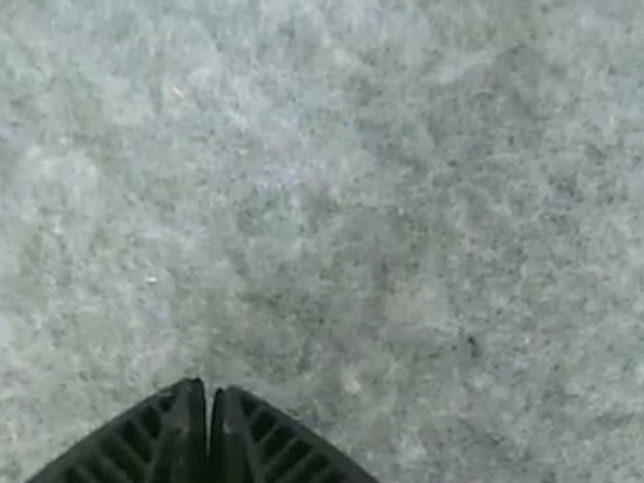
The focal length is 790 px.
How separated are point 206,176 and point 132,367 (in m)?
0.036

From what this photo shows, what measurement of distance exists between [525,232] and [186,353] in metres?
0.066

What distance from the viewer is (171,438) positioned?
10.8 cm

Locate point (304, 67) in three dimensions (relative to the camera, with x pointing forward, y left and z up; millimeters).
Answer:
(141, 3, 31)

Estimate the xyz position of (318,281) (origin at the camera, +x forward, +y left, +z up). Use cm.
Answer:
(14.2, 0.1, -0.7)

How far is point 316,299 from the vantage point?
0.142 m

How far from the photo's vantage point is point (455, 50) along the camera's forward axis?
147 millimetres

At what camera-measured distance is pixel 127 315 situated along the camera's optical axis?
0.443 feet

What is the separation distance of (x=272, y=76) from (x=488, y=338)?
6.2 cm

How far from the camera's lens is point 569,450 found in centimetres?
15.2

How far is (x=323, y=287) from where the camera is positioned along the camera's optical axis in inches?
5.60

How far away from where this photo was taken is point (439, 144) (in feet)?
0.481

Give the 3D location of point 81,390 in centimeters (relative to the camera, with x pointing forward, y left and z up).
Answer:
(13.3, 4.1, -2.6)

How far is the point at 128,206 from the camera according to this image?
5.32 inches

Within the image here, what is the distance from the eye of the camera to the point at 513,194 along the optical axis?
15.0cm

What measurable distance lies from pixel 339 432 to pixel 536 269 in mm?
48

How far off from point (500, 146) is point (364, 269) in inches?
1.35
